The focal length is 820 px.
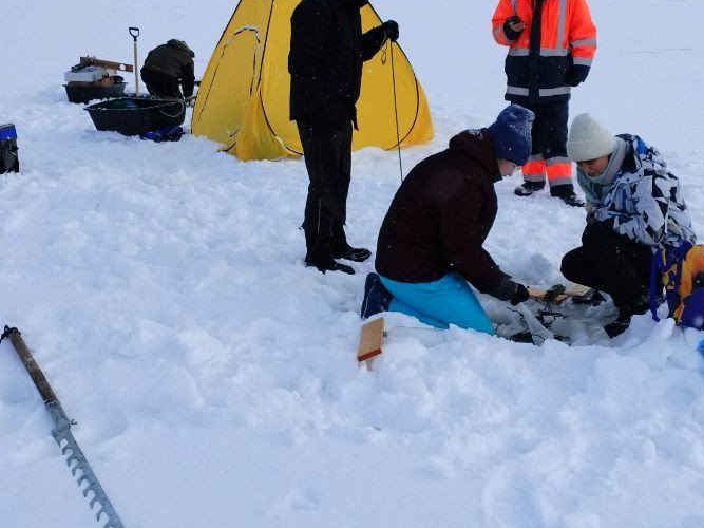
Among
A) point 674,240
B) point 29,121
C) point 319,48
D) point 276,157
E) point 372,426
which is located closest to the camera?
point 372,426

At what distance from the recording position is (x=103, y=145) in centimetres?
760

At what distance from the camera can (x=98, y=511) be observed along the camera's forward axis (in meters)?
2.39

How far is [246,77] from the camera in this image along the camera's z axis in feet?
23.1

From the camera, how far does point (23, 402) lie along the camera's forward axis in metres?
3.05

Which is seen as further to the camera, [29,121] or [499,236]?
[29,121]

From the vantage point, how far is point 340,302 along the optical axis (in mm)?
3873

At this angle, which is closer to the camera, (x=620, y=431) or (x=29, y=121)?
(x=620, y=431)

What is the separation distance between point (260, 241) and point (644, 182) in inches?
88.4

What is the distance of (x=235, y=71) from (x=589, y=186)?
4.30 meters

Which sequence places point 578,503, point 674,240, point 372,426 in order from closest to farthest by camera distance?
point 578,503 → point 372,426 → point 674,240

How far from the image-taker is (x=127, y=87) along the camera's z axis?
10820 millimetres

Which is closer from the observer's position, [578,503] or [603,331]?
[578,503]

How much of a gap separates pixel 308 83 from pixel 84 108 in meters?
5.19

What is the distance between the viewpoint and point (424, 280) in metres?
3.43

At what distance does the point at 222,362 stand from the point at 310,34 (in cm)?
188

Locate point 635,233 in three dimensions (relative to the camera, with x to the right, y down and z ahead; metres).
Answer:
(1.22, -0.13, 3.43)

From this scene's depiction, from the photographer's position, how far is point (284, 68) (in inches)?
263

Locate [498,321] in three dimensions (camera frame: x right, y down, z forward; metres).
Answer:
(0.66, 0.26, 3.63)

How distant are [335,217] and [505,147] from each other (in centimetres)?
136

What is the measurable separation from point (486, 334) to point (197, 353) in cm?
117

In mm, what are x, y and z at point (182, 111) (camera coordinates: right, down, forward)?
(-1596, -1441, 7797)

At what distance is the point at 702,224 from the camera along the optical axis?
489cm
